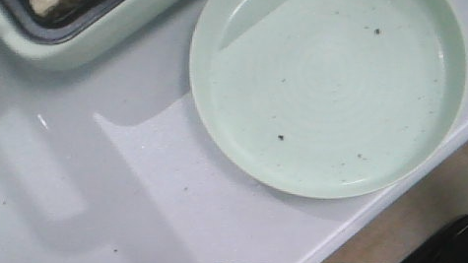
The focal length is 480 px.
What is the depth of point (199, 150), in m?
0.341
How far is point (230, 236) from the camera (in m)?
0.331
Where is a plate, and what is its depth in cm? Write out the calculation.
Position in the image: (329, 78)
Edge pixels: (192, 86), (464, 86)
Apparent size = 464 - 192 = 272 px
Real size ≈ 18.1 cm
Depth = focal length * real size / apparent size = 480 * 18.1 / 272 = 31.9 cm
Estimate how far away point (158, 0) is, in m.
0.310
